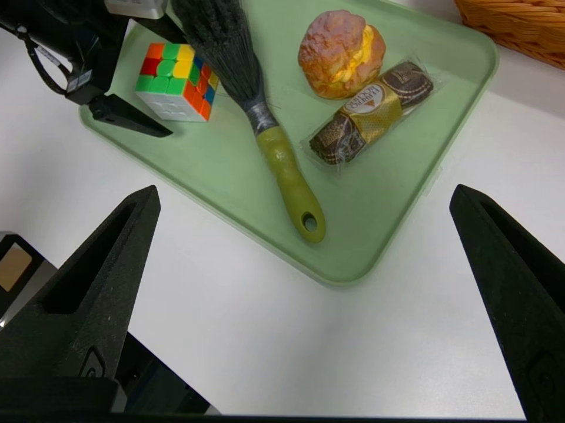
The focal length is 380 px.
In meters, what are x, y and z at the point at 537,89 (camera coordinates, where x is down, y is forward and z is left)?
(-0.107, 0.337, -0.222)

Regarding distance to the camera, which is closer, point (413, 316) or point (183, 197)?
point (413, 316)

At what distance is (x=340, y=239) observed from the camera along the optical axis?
0.338m

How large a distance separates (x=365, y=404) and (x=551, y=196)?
223 mm

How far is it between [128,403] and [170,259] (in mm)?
218

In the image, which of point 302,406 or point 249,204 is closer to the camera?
point 302,406

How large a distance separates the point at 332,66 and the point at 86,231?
0.989 feet

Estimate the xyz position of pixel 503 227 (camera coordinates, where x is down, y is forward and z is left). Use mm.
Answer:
(4, 96, -55)

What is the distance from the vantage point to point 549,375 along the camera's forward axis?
0.238 feet

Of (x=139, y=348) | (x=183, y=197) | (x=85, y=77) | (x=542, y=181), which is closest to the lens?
(x=85, y=77)

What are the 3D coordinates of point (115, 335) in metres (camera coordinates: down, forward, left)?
(0.030, 0.091, 0.041)

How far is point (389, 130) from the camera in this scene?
1.156 feet

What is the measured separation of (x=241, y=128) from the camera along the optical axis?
39.0cm

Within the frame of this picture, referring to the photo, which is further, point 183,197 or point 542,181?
point 183,197

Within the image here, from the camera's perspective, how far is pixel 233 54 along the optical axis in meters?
0.319

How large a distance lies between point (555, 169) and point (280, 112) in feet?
0.800

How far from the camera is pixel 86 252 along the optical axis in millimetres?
92

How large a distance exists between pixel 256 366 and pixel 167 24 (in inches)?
12.84

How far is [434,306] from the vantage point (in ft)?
1.011

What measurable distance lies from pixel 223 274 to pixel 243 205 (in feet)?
0.222

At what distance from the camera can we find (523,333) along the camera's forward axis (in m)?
0.081

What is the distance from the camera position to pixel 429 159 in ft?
1.112

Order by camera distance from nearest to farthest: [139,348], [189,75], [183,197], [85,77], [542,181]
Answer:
1. [85,77]
2. [542,181]
3. [189,75]
4. [183,197]
5. [139,348]
